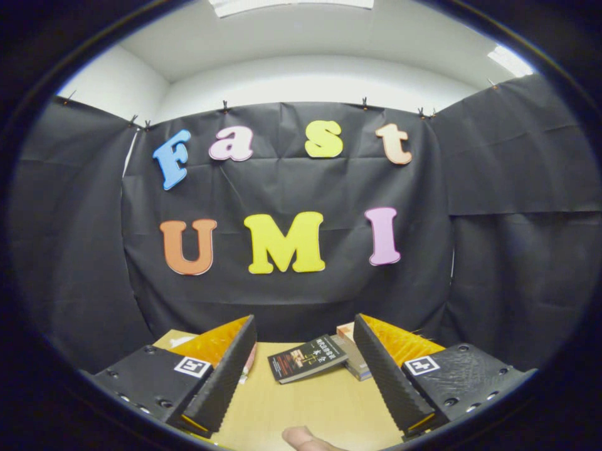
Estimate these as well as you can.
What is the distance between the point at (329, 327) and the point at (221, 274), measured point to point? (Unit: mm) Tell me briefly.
588 millimeters or so.
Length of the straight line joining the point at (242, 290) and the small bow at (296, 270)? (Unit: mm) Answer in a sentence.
I don't see a small bow.
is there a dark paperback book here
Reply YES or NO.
YES.
